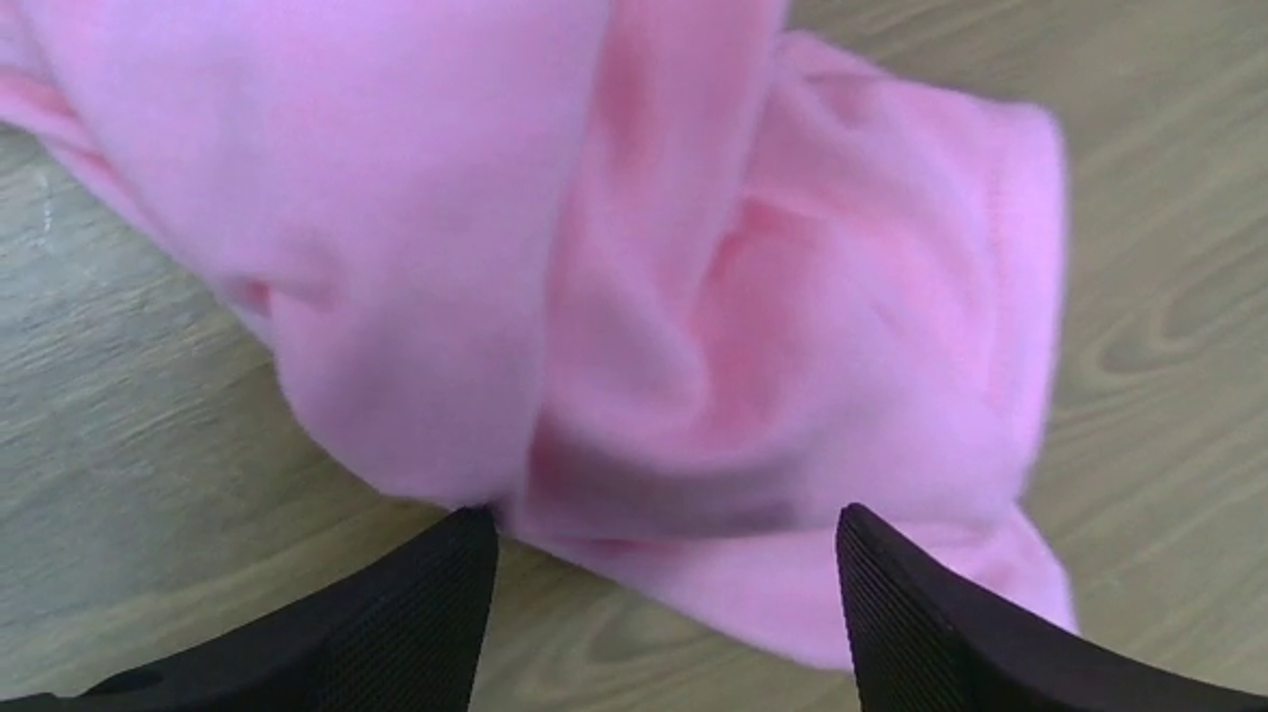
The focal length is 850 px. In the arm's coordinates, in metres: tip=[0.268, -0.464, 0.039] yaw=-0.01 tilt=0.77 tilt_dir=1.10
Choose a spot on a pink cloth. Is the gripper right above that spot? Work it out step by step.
Pink cloth: pixel (600, 257)
Where the gripper would land: (663, 514)
Gap right in the image ≈ -0.011 m
Gap up in the image ≈ 0.045 m
Image right, in the arm's axes = (cos(yaw), sin(yaw)) = (cos(-0.01), sin(-0.01)) = (1.000, -0.010)
Image up, in the arm's axes = (-sin(yaw), cos(yaw)) = (0.010, 1.000)
Move = gap right * image right + gap up * image up = -0.011 * (1.000, -0.010) + 0.045 * (0.010, 1.000) = (-0.011, 0.045) m
New position = tip + move = (0.268, -0.464) + (-0.011, 0.045) = (0.257, -0.419) m
Length of the move = sqrt((-0.011)^2 + 0.045^2) = 0.046 m
Lined up (within 0.02 m)? 0.046 >= 0.02, so no
